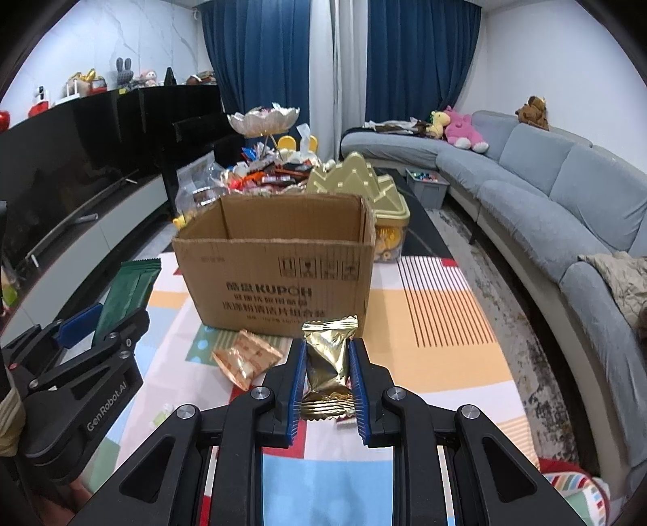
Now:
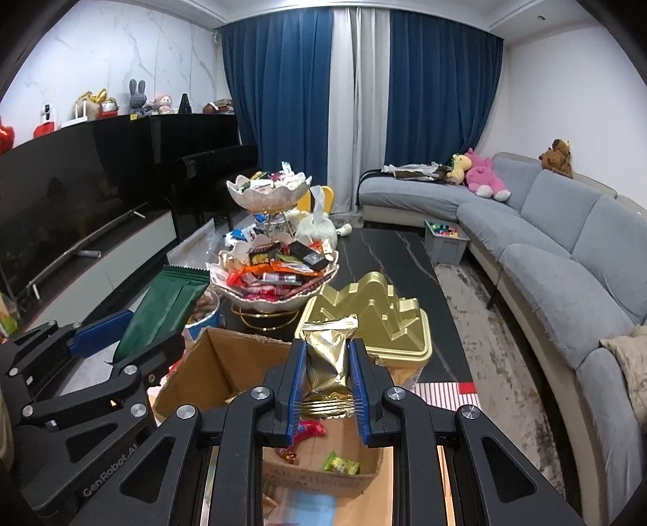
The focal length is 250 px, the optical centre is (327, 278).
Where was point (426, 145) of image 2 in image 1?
[405, 104]
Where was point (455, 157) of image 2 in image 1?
[434, 113]
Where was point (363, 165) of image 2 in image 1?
[344, 123]
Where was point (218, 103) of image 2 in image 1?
[200, 75]
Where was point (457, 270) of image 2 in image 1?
[440, 212]
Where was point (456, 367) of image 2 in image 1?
[437, 250]
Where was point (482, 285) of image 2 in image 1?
[464, 225]
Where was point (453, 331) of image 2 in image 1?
[432, 227]
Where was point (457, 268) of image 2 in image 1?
[439, 211]
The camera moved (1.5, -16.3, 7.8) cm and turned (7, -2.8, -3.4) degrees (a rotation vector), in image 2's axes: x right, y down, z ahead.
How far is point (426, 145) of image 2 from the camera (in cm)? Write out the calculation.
Same point in image 1: (405, 104)
Lens distortion: too large to triangulate
Depth by eye: about 216.1 cm
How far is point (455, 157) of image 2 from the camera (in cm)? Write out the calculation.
Same point in image 1: (434, 113)
Lens distortion: too large to triangulate
Depth by eye: about 200.0 cm
